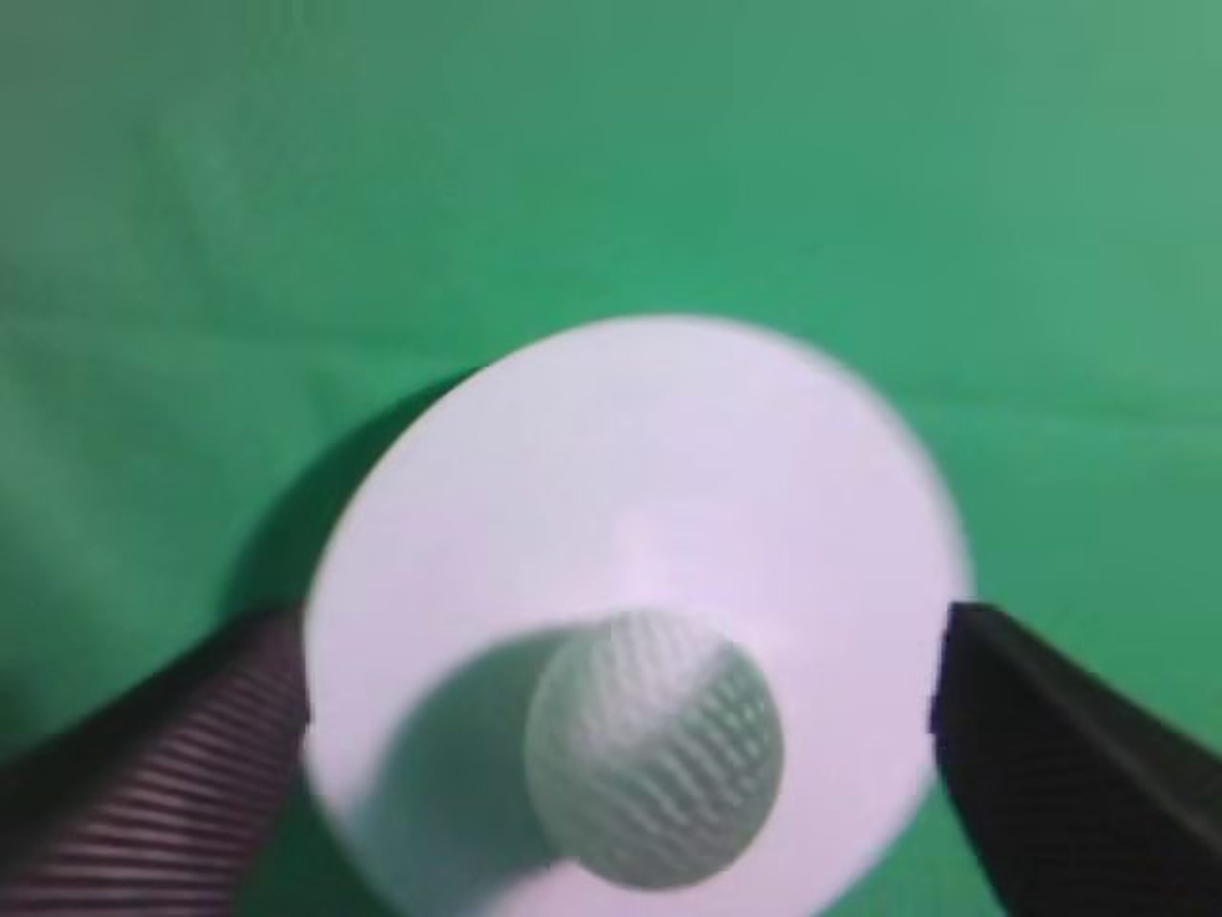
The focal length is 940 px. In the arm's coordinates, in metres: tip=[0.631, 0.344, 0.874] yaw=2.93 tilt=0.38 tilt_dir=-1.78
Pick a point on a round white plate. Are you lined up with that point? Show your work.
Round white plate: pixel (652, 459)
Where the gripper would land: (625, 598)
Error right in the picture ≈ 0.006 m
Error up in the picture ≈ 0.026 m
Picture right, in the arm's axes = (cos(yaw), sin(yaw)) = (cos(2.93), sin(2.93)) = (-0.978, 0.210)
Picture up, in the arm's axes = (-sin(yaw), cos(yaw)) = (-0.210, -0.978)
Move = error right × picture right + error up × picture up = 0.006 × (-0.978, 0.210) + 0.026 × (-0.210, -0.978) = (-0.011, -0.024) m
New position = tip + move = (0.631, 0.344) + (-0.011, -0.024) = (0.620, 0.320) m
Distance to move = √((-0.011)² + (-0.024)²) = 0.026 m
Lined up (within 0.02 m)? 0.026 ≥ 0.02, so no
